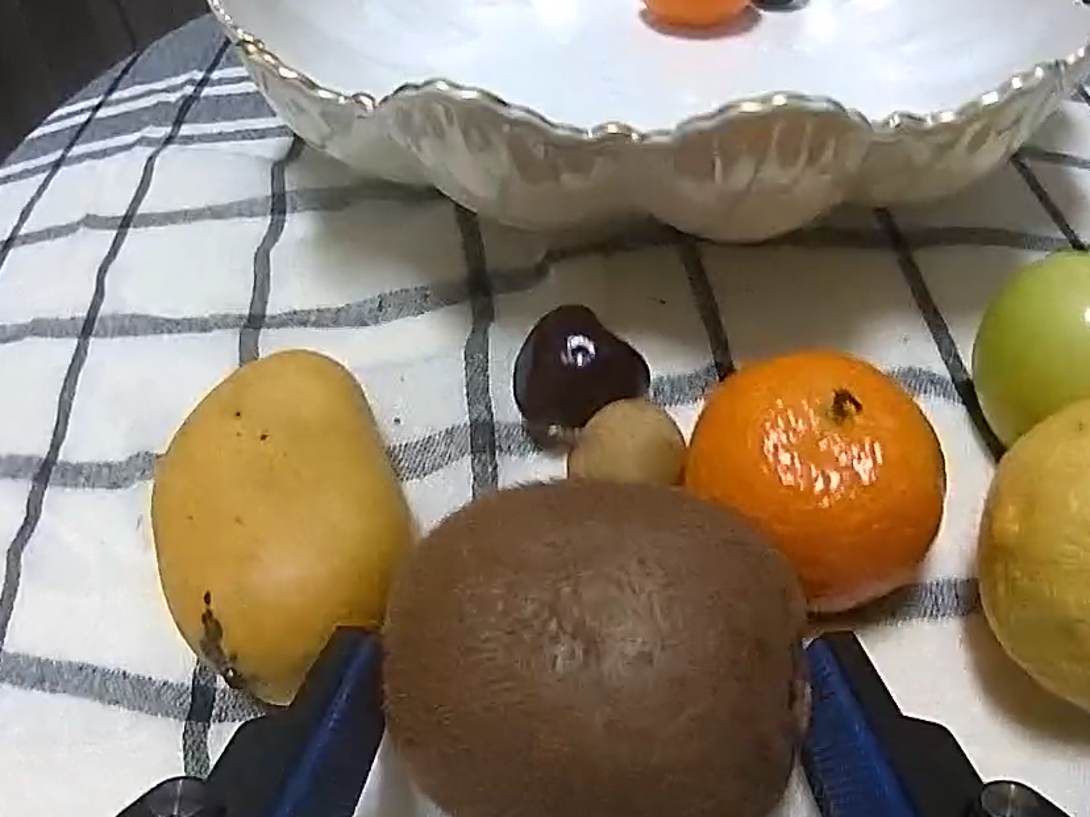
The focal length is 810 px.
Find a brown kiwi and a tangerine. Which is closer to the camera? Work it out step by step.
Brown kiwi: pixel (591, 650), depth ~ 9.4 cm
Tangerine: pixel (803, 442), depth ~ 12.7 cm
Compare the depths: 9.4 < 12.7
Closer: brown kiwi
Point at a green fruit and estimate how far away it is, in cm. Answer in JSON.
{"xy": [1074, 324], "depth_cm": 13.6}
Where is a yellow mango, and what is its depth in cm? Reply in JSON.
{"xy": [277, 501], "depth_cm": 12.6}
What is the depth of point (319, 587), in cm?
11.9
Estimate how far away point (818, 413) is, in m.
0.13
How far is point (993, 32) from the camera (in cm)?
23.1
